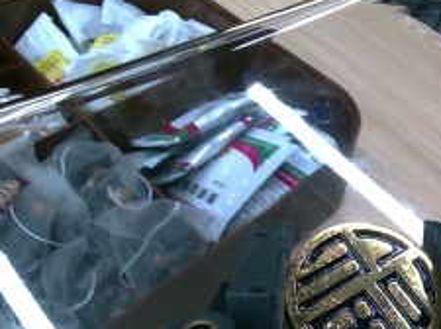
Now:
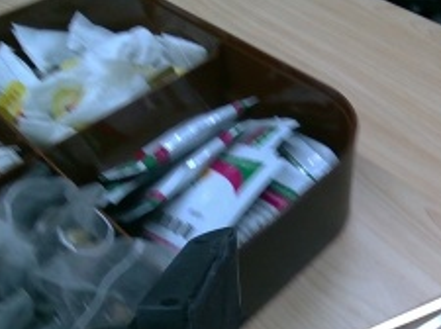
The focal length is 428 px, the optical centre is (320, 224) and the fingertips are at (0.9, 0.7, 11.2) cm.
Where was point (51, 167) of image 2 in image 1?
[96, 133]
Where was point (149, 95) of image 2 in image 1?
[178, 76]
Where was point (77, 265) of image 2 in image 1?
[123, 218]
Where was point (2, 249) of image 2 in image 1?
[60, 199]
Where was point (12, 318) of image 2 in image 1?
[74, 256]
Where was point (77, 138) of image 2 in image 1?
[113, 107]
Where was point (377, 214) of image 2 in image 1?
[366, 197]
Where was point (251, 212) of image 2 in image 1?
[266, 187]
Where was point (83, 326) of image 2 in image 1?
[127, 269]
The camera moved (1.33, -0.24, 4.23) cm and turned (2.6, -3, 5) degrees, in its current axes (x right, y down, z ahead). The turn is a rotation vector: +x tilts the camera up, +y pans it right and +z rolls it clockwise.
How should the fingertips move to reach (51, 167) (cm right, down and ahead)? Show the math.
Match in image 1: (96, 133)
Lens distortion: small
Without the rotation = (96, 133) rotated by (-2.6, 3, -5) degrees = (119, 173)
Shift in x = 119 - 51 = 68 px
Pixels from centre = 119 - 320 = -201 px
Depth = (focal length * move right - pixels from centre * move ahead) / shift = (428 * 1.33 - (-201) * 4.23) / 68 = (569.24 - (-850.23)) / 68 = 1419.47 / 68 = 20.9 cm
Right of the camera: about -13.3 cm
Down from the camera: about -2.8 cm
From the fingertips = (right, down, depth) - fingertips = (-13.3, -2.8, 20.9) - (0.9, 0.7, 11.2) = (-14.2, -3.5, 9.7) cm
Between the fingers? no
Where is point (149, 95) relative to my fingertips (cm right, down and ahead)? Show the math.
Match in image 1: (178, 76)
Lens distortion: small
Without the rotation = (178, 76) rotated by (-2.6, 3, -5) degrees = (193, 111)
Shift in x = 193 - 149 = 44 px
Pixels from centre = 193 - 320 = -127 px
Depth = (focal length * move right - pixels from centre * move ahead) / shift = (428 * 1.33 - (-127) * 4.23) / 44 = (569.24 - (-537.21)) / 44 = 1106.45 / 44 = 25.1 cm
Right of the camera: about -10.2 cm
Down from the camera: about -7.7 cm
From the fingertips = (right, down, depth) - fingertips = (-10.2, -7.7, 25.1) - (0.9, 0.7, 11.2) = (-11.1, -8.4, 13.9) cm
Between the fingers? no
